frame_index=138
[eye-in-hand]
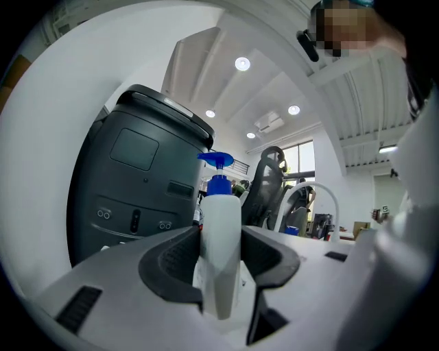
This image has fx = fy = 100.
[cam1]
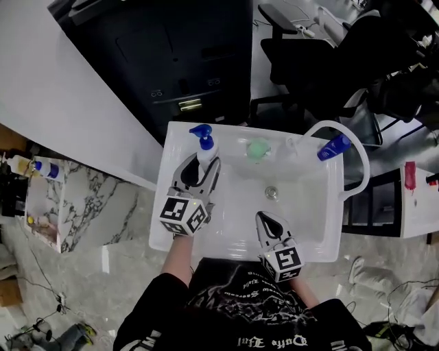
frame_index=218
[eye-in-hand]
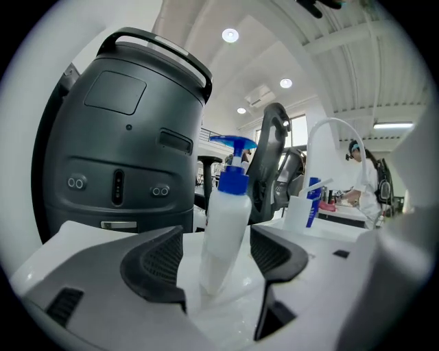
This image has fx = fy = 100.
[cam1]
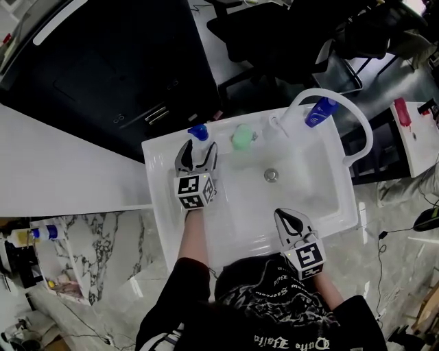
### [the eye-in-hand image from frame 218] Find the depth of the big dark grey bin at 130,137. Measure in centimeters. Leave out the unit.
21.3

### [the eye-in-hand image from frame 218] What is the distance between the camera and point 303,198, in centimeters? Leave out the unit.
19.9

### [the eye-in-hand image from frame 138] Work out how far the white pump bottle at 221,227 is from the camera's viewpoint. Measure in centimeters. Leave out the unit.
8.2

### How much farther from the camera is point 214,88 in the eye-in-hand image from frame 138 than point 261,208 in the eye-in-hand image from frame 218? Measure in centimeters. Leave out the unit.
359.7

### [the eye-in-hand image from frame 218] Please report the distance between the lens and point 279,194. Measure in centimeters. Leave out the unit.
105.3

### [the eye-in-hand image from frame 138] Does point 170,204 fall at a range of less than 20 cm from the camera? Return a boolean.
False

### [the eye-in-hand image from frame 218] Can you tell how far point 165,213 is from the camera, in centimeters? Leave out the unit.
30.1

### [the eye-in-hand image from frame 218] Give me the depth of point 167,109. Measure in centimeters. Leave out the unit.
27.4

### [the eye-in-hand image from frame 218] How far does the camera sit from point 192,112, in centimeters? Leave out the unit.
35.8

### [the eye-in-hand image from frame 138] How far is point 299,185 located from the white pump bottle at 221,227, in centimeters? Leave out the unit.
32.6

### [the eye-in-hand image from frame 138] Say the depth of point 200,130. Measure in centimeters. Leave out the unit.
45.3

